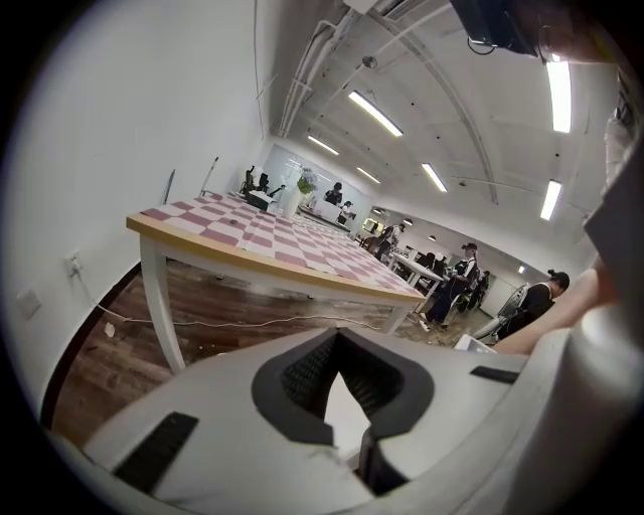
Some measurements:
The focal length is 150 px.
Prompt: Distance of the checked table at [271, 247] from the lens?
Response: 38.4 cm

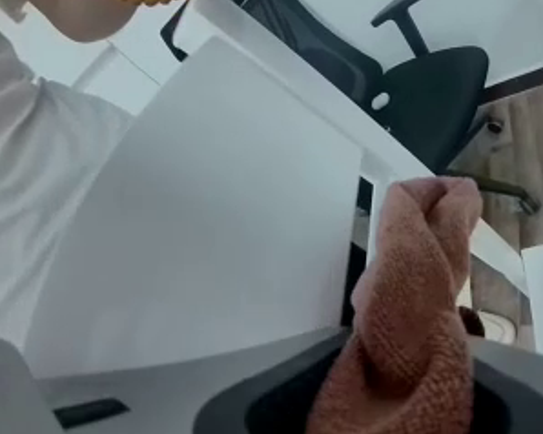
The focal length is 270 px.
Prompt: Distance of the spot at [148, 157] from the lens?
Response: 9.5 cm

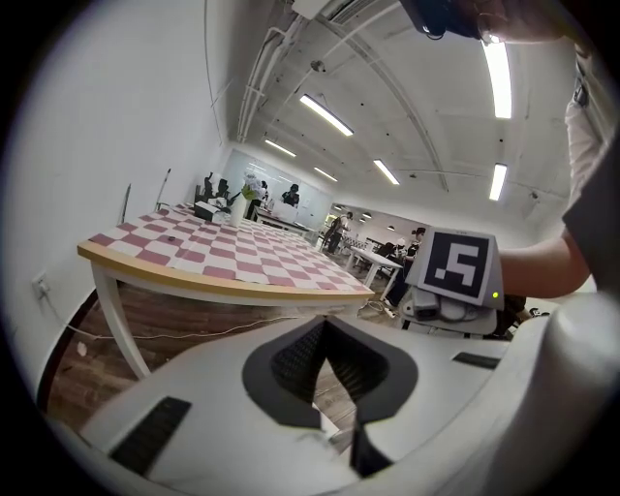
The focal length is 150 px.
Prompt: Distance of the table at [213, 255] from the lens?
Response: 39.5 cm

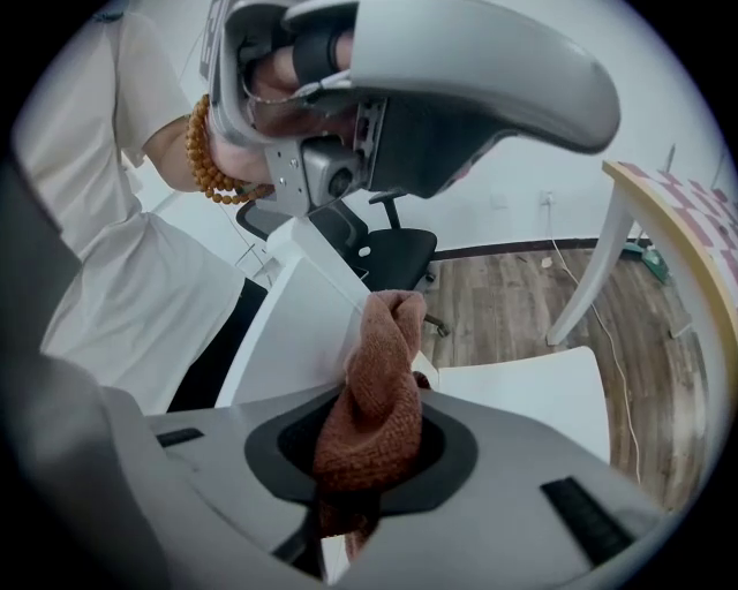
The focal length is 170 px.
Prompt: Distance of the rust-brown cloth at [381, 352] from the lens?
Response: 9.0 cm

